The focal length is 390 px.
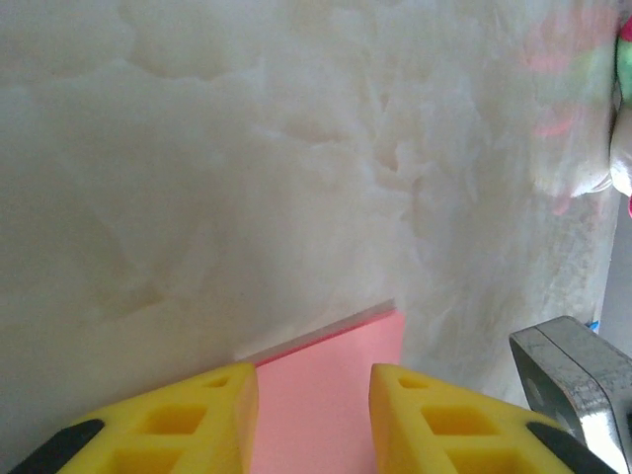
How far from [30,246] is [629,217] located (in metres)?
0.71

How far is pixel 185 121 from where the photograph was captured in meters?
0.08

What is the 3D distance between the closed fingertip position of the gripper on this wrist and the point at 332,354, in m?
0.03

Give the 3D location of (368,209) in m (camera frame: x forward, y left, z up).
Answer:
(0.123, -0.019, 0.010)

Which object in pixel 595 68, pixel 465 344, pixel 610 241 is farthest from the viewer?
pixel 610 241

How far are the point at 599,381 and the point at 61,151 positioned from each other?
144mm

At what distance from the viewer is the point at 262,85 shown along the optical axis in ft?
0.29

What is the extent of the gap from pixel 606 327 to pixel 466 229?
582 mm

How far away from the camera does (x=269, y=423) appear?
0.11m

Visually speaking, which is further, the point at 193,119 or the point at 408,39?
the point at 408,39

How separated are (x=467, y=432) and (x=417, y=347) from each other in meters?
0.09

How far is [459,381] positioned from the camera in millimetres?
199

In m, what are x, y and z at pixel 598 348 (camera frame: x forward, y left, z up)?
(0.122, -0.092, -0.034)

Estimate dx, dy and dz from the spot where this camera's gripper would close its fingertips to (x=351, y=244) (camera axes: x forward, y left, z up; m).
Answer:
(0.026, -0.012, 0.033)

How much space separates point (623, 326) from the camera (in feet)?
1.89

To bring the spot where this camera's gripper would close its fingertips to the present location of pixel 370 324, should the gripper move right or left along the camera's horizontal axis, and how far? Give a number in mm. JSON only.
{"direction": "right", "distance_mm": 20}

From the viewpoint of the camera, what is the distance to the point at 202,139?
8.0cm

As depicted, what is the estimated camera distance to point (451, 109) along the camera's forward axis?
15.1cm

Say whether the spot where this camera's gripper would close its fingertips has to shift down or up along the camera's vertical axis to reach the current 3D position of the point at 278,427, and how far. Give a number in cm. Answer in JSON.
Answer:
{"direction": "down", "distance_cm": 1.8}

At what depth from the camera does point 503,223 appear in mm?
210

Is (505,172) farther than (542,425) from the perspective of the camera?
Yes

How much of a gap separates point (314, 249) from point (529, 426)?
0.06m

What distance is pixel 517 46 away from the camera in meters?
0.19

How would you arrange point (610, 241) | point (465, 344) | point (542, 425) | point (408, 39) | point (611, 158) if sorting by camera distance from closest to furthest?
1. point (542, 425)
2. point (408, 39)
3. point (465, 344)
4. point (611, 158)
5. point (610, 241)

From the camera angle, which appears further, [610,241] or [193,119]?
[610,241]

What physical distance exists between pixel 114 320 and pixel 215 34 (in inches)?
2.37

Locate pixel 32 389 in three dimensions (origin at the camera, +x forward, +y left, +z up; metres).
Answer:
(0.065, 0.047, -0.025)
